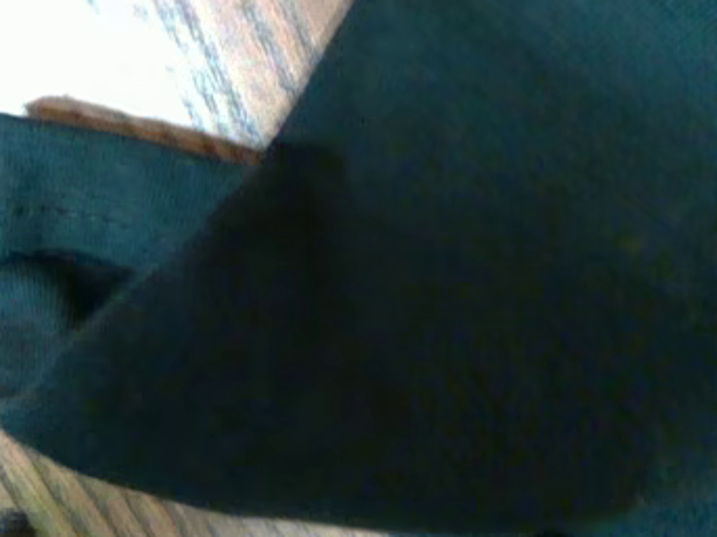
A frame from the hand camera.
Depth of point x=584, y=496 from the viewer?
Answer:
9.6 centimeters
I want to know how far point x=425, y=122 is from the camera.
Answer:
8.3 centimeters
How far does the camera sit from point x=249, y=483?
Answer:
9.4 centimeters
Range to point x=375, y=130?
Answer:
8.4 centimeters
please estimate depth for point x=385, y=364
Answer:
9.1 centimeters
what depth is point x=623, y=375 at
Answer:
9.2 centimeters
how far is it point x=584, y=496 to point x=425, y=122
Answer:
5.5 centimeters
